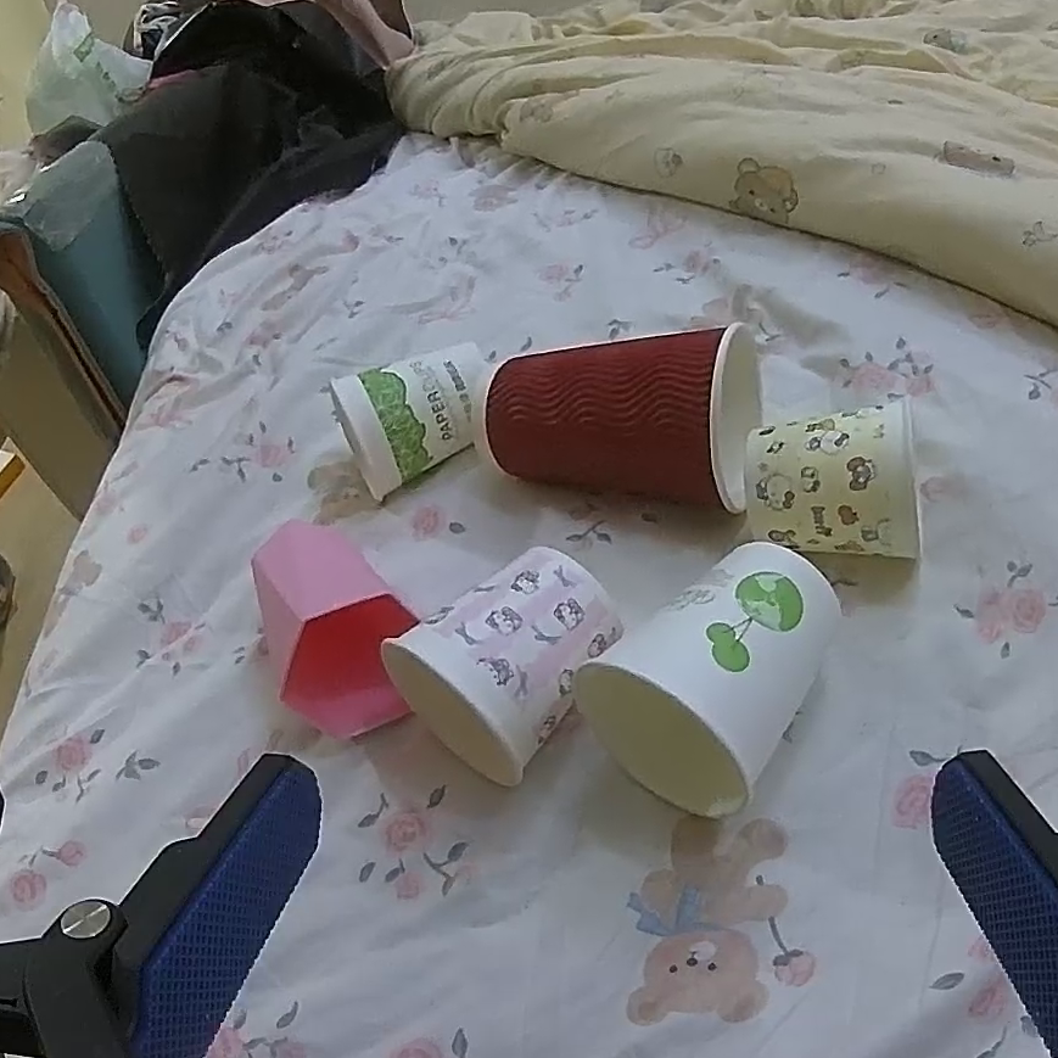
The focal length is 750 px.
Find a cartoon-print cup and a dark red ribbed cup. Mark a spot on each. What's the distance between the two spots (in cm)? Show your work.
Cartoon-print cup: at (488, 669), depth ≈ 24.4 cm
Dark red ribbed cup: at (651, 415), depth ≈ 31.2 cm
Difference across the image ≈ 11.1 cm
Depth difference = 31.2 - 24.4 = 6.8 cm
Distance = √(difference across the image² + depth difference²) = √(11.1² + 6.8²) = 13.0 cm
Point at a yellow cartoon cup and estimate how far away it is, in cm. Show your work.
Pixel: (834, 487)
Edges: (824, 417), (837, 551)
Size in the image = √((837 - 824)² + (551 - 417)²) = 135 px
Physical size ≈ 5.5 cm
Depth = focal length · physical size / size in the image = 750 · 5.5 / 135 = 30.6 cm
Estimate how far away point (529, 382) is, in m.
0.345
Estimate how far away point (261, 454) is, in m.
0.431
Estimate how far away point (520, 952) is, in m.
0.229
